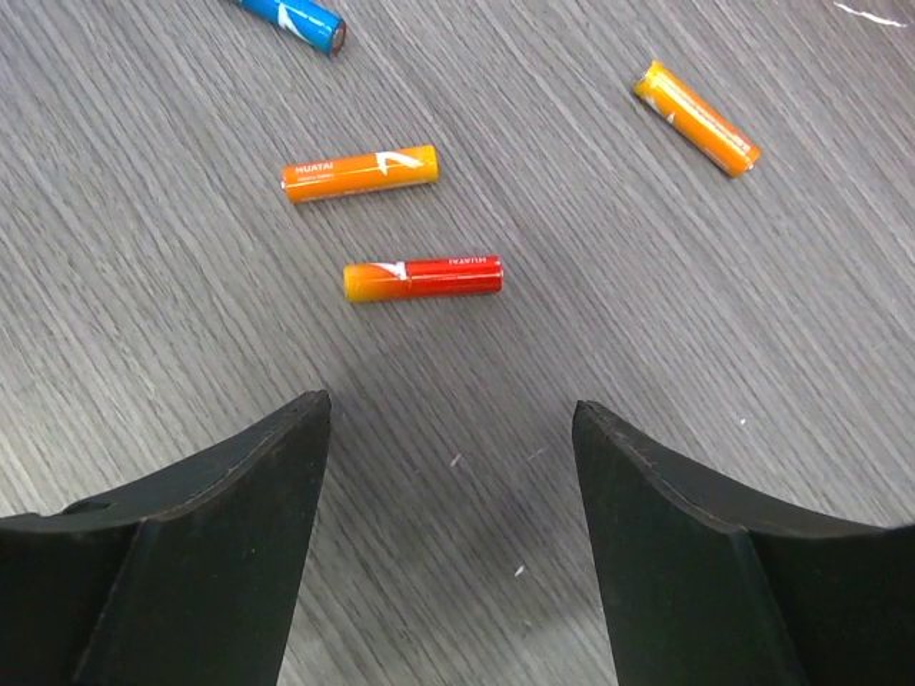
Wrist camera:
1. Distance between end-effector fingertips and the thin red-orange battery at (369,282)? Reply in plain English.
Straight-line range from the fingertips to the thin red-orange battery at (369,282): 4.0 centimeters.
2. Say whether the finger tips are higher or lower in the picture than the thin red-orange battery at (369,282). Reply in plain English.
The finger tips are lower in the picture.
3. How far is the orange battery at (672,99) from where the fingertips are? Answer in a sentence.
The gap between the jaw tips and the orange battery at (672,99) is about 11.3 centimeters.
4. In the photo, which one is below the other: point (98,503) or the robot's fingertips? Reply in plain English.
Point (98,503) appears below the robot's fingertips in the photo.
